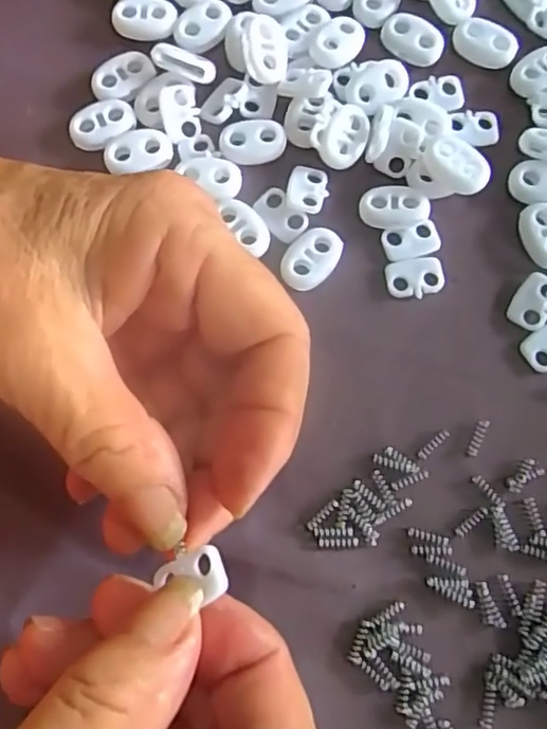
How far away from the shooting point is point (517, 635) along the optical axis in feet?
0.59

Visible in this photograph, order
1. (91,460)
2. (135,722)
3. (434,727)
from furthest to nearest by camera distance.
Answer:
(434,727), (91,460), (135,722)

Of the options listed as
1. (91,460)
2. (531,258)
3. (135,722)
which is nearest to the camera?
(135,722)

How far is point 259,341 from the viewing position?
0.15 metres

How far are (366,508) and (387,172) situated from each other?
111mm

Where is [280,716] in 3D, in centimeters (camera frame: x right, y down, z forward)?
(0.2, 7.1, 12.9)

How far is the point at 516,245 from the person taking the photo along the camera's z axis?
208 mm

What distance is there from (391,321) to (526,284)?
45mm

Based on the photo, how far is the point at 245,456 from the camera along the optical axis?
0.14m

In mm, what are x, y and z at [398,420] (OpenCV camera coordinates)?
(39, 17, 196)

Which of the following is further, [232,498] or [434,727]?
[434,727]

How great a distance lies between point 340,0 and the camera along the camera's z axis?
0.22m

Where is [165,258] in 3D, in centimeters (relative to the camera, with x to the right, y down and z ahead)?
(-2.4, -2.4, 14.4)

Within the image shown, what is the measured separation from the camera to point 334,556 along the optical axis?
7.37 inches

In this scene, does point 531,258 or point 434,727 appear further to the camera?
point 531,258

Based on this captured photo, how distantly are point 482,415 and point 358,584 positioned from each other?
6.4 cm

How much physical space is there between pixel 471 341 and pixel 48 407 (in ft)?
0.42

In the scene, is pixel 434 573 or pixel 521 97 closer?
pixel 434 573

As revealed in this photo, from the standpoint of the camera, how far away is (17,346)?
13.7cm

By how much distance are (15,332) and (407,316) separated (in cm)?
11.9

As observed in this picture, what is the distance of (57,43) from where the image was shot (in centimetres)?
22.6

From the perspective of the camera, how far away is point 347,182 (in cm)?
21.4
